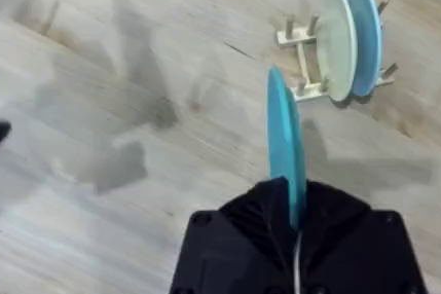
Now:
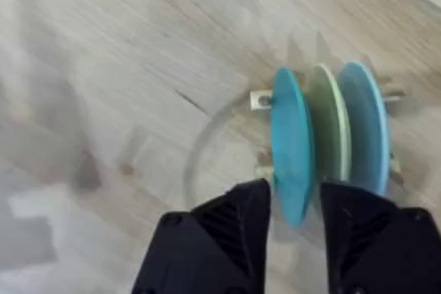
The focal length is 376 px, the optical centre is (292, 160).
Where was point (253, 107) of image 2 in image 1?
[281, 43]
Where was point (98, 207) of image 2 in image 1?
[175, 138]
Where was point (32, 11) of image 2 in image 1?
[122, 4]
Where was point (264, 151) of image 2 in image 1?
[296, 78]
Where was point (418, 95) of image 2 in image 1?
[399, 22]
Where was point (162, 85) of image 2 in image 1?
[215, 41]
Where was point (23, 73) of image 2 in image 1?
[117, 46]
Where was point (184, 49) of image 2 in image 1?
[228, 14]
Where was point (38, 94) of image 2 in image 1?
[128, 59]
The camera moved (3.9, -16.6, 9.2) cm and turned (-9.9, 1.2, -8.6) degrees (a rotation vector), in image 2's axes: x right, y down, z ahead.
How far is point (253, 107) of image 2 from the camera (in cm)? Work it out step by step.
Match in image 1: (281, 43)
Lens distortion: small
With the camera's turn undone = (281, 43) rotated by (9.9, -1.2, 8.6) degrees = (296, -34)
Shift in y = -34 - 107 = -141 px
Pixels from centre = -34 - 160 = -194 px
Depth = (focal length * move down - pixels from centre * move ahead) / shift = (376 * (-16.6) - (-194) * 9.2) / (-141) = (-6241.6 - (-1784.8)) / (-141) = -4456.8 / (-141) = 31.6 cm
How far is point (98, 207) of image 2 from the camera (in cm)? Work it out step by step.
Match in image 1: (175, 138)
Lens distortion: small
With the camera's turn undone = (175, 138) rotated by (9.9, -1.2, 8.6) degrees = (172, 53)
Shift in y = 53 - 207 = -154 px
Pixels from centre = 53 - 160 = -107 px
Depth = (focal length * move down - pixels from centre * move ahead) / shift = (376 * (-16.6) - (-107) * 9.2) / (-154) = (-6241.6 - (-984.4)) / (-154) = -5257.2 / (-154) = 34.1 cm
